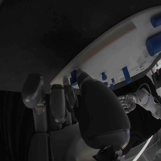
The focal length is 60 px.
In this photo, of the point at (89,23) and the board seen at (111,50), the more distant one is the board seen at (111,50).
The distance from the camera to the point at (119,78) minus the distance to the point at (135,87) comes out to -70 cm.
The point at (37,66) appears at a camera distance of 12 cm.
